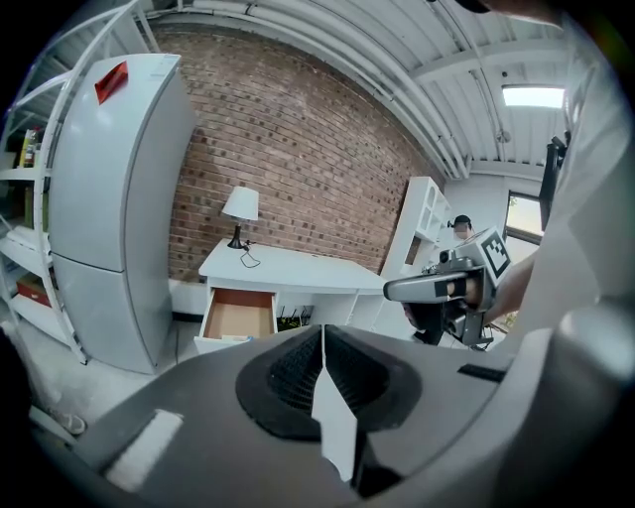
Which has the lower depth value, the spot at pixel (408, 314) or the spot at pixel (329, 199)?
spot at pixel (408, 314)

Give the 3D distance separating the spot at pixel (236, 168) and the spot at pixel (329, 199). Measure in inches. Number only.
31.1

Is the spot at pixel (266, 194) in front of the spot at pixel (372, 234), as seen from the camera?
yep

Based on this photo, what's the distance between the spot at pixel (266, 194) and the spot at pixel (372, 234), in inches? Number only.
46.7

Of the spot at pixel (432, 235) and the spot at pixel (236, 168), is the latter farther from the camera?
nope

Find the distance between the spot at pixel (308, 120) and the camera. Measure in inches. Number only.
39.2

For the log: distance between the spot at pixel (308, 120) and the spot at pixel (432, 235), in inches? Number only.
78.5

